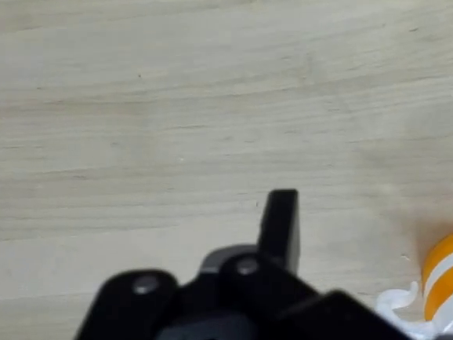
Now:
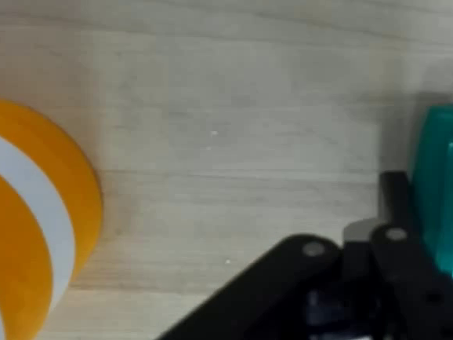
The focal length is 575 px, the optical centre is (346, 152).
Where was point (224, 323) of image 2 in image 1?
on the gripper
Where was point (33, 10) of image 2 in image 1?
out of view
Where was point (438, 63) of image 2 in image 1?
out of view
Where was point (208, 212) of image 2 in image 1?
out of view
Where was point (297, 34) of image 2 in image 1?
out of view
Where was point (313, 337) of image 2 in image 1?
on the gripper
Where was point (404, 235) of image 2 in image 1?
on the gripper
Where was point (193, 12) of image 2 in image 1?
out of view
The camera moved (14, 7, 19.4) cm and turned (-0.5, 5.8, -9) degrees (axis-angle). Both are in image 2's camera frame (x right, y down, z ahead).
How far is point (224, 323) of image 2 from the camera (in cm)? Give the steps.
Same point in image 1: it moves with the camera, so can't triangulate
Depth by eye ≈ 9.7 cm
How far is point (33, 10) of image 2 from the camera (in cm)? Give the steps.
Same point in image 1: out of view, so can't triangulate
Depth by eye ≈ 16.0 cm
